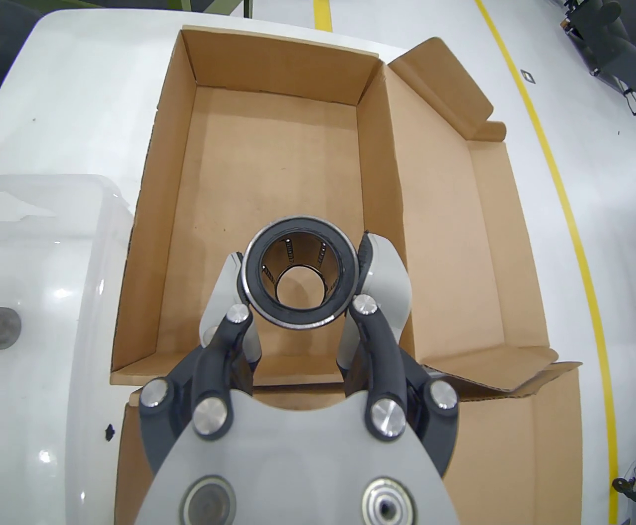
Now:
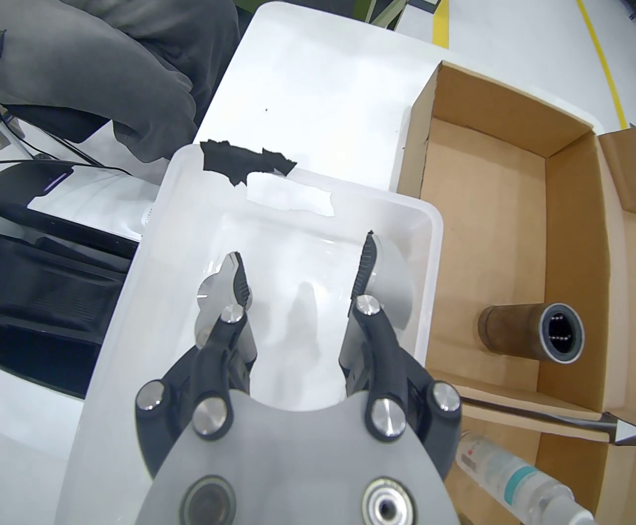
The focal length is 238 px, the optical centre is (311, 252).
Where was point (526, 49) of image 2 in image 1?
[412, 19]
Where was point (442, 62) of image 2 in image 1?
[183, 27]
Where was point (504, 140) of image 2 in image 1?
[305, 97]
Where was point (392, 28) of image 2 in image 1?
[250, 14]
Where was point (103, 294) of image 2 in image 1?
out of view
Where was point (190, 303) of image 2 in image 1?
out of view
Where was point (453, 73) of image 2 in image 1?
[201, 36]
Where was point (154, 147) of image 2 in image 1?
out of view
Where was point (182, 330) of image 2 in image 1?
out of view
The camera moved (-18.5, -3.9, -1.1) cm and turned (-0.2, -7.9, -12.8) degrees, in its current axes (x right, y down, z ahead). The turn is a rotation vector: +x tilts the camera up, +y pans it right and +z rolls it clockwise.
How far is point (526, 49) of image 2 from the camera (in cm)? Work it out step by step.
In image 1: (412, 19)
Lens distortion: too large to triangulate
Depth ≈ 128.5 cm
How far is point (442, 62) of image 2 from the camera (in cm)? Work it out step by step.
In image 1: (183, 27)
Lens distortion: too large to triangulate
Depth ≈ 24.1 cm
